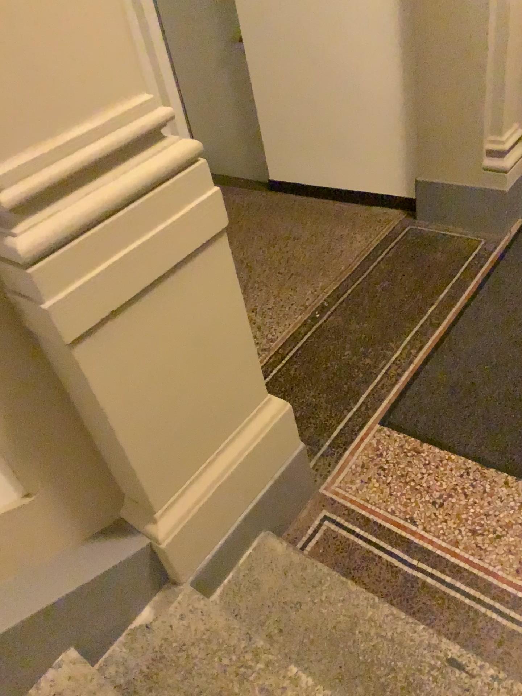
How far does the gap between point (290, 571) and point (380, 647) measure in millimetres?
352

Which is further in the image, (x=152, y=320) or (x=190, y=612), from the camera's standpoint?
(x=190, y=612)

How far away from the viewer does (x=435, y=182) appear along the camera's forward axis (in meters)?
3.37

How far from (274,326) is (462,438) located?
1.14 meters

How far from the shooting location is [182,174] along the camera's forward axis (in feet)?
4.36

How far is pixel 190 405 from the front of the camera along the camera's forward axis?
1588 mm

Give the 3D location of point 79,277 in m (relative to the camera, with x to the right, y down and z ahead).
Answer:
(-0.37, -0.13, 1.19)

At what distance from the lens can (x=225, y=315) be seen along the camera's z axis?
1596 mm

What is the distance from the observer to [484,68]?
111 inches

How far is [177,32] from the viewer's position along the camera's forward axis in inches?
162

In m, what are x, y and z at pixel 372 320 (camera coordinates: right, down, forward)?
(0.57, -0.10, 2.91)

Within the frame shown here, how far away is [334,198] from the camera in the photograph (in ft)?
13.1

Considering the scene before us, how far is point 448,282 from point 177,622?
2151 millimetres

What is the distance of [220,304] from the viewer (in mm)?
1566

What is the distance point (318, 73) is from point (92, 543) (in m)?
3.00

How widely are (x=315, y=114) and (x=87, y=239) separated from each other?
2874 mm

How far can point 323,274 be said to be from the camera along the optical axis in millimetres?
3311

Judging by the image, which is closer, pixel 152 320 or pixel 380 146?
pixel 152 320

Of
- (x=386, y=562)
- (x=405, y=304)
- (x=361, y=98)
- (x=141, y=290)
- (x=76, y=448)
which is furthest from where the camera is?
(x=361, y=98)

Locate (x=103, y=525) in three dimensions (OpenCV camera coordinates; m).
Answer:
(-0.44, 0.52, 1.64)

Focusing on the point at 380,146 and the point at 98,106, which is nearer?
the point at 98,106

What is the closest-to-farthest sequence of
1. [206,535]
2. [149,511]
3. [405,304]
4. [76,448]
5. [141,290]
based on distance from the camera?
[141,290]
[76,448]
[149,511]
[206,535]
[405,304]

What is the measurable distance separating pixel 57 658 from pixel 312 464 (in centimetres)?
113
